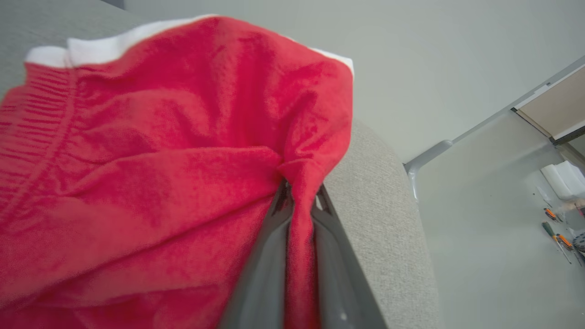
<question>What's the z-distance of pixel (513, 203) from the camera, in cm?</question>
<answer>145.4</answer>
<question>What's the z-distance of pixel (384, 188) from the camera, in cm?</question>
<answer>25.1</answer>
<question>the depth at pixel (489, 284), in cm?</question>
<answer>92.2</answer>
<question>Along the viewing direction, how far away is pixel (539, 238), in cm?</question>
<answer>137.6</answer>
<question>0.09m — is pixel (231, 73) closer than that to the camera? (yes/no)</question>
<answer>no</answer>
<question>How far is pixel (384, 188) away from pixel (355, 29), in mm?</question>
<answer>384</answer>
